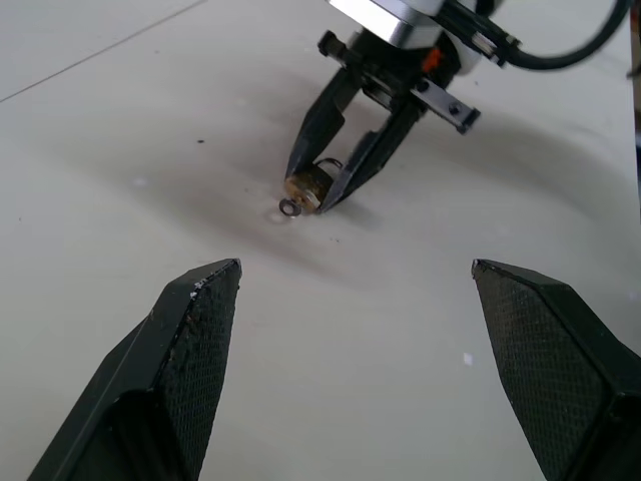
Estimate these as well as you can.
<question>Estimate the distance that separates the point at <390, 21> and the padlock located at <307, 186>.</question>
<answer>9 cm</answer>
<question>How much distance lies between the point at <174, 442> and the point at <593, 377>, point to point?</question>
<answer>7 cm</answer>
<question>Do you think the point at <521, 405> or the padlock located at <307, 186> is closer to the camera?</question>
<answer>the point at <521, 405></answer>
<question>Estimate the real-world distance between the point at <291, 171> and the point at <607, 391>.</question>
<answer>19 cm</answer>
